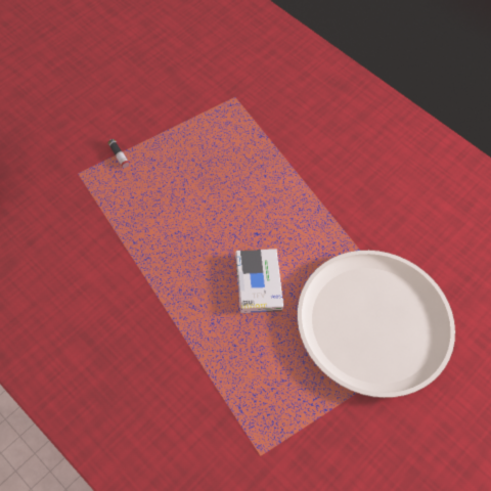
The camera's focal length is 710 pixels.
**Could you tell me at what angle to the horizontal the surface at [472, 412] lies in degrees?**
0

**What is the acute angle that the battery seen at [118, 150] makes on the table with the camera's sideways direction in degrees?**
58

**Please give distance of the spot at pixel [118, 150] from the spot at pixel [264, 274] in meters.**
0.261

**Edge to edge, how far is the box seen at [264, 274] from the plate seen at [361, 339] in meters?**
0.017

